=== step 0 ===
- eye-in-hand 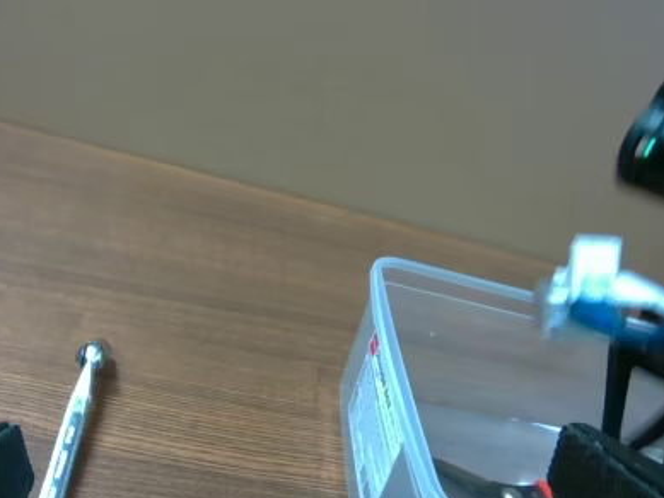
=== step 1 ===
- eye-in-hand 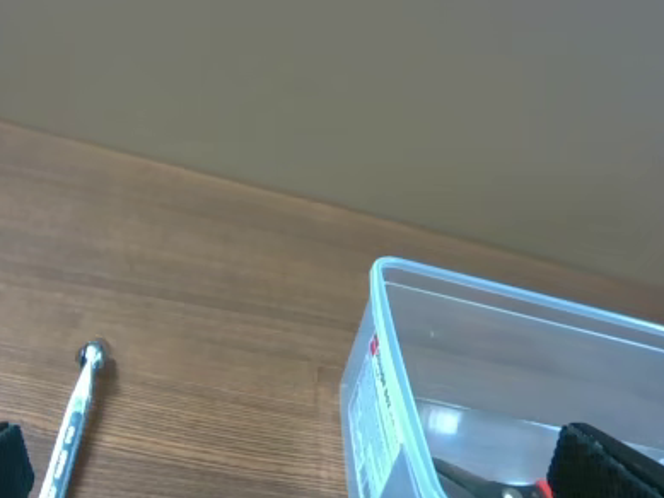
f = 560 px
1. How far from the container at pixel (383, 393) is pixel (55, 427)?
Roughly 16.9 centimetres.
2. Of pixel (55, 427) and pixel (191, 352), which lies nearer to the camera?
Pixel (55, 427).
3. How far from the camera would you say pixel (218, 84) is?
Roughly 55.4 centimetres.
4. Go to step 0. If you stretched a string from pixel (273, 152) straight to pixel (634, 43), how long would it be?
Roughly 37.5 centimetres.
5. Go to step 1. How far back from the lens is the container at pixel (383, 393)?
Roughly 26.3 centimetres.
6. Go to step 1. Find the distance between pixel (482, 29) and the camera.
Roughly 54.7 centimetres.
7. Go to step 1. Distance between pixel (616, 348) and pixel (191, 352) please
Roughly 28.3 centimetres.
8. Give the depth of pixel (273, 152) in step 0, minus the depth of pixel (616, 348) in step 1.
21.3 centimetres.
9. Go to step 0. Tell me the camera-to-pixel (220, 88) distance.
Roughly 55.7 centimetres.
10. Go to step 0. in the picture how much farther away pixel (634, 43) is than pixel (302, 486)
Roughly 26.7 centimetres.
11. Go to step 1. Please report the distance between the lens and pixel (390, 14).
Roughly 53.4 centimetres.
